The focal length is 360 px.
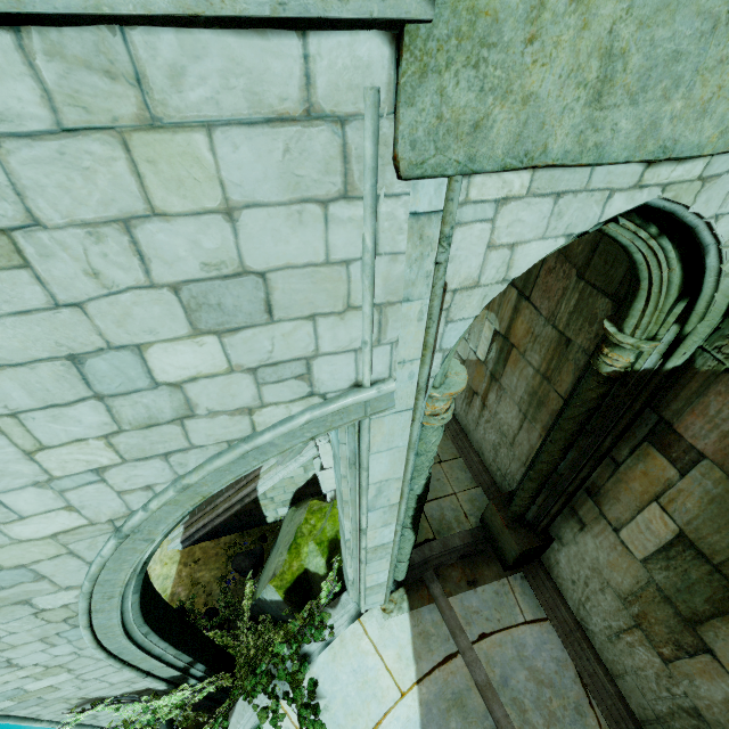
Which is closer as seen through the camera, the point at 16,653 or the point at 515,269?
the point at 515,269

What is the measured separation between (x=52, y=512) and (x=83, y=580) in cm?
111

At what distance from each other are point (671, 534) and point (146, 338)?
5.64 metres

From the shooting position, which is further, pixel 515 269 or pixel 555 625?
pixel 555 625

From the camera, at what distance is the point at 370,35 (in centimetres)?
129

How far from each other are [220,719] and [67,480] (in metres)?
5.23

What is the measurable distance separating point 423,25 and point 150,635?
20.8ft

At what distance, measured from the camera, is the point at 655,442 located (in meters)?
4.20

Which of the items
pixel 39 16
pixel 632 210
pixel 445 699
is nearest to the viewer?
pixel 39 16

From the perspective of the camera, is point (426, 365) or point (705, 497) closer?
point (426, 365)

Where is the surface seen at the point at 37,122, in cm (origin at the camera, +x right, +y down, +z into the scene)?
(-107, -79, 120)

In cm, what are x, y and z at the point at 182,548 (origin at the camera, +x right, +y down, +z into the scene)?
(-518, 525, 1040)

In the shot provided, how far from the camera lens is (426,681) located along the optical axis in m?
5.73

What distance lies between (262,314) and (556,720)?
7383 millimetres

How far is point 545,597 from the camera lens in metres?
6.51

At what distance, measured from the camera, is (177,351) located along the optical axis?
75.2 inches

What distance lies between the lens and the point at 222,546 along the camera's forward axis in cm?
1044

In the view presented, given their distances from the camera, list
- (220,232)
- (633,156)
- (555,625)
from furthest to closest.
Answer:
(555,625) → (633,156) → (220,232)

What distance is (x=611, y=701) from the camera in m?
5.46

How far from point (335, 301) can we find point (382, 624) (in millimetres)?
6466

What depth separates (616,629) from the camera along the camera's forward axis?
5328mm

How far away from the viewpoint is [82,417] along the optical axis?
201 centimetres

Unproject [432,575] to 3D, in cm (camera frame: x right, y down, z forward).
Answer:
(126, 394, 680)
